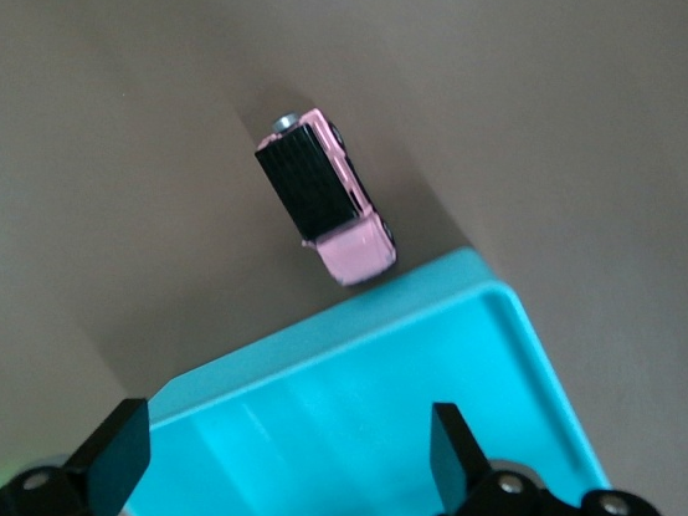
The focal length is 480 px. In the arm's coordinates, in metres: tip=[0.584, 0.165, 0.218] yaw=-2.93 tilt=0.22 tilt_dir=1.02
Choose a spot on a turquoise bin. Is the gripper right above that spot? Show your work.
Turquoise bin: pixel (299, 433)
Spot straight below the gripper: (347, 254)
Offset right in the picture ~ -0.045 m
Offset up in the picture ~ -0.181 m
Picture right, in the arm's axes = (cos(yaw), sin(yaw)) = (cos(-2.93), sin(-2.93)) = (-0.978, -0.210)
Picture up, in the arm's axes = (-sin(yaw), cos(yaw)) = (0.210, -0.978)
Move = offset right * picture right + offset up * picture up = -0.045 * (-0.978, -0.210) + (-0.181) * (0.210, -0.978) = (0.006, 0.186) m
Target = tip + move = (0.584, 0.165) + (0.006, 0.186) = (0.590, 0.351) m
Length of the move = sqrt(0.006**2 + 0.186**2) = 0.186 m
Lined up (within 0.02 m)? 0.186 >= 0.02, so no
